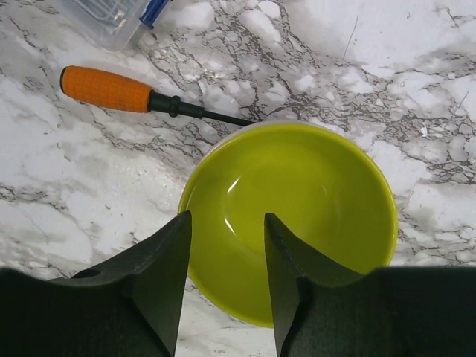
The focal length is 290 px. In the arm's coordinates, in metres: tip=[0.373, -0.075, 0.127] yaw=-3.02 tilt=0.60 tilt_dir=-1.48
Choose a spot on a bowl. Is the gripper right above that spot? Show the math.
Bowl: pixel (296, 171)
Spot straight below the gripper: (228, 193)
Offset right in the picture ≈ 0.044 m
Offset up in the picture ≈ 0.014 m
Picture right, in the arm's axes = (cos(yaw), sin(yaw)) = (cos(-3.02), sin(-3.02)) = (-0.993, -0.121)
Picture up, in the arm's axes = (-sin(yaw), cos(yaw)) = (0.121, -0.993)
Move = offset right × picture right + offset up × picture up = 0.044 × (-0.993, -0.121) + 0.014 × (0.121, -0.993) = (-0.042, -0.019) m
Target = tip + move = (0.373, -0.075) + (-0.042, -0.019) = (0.331, -0.094) m
Distance to move = √((-0.042)² + (-0.019)²) = 0.046 m
Lined up (within 0.02 m)? 0.046 ≥ 0.02, so no
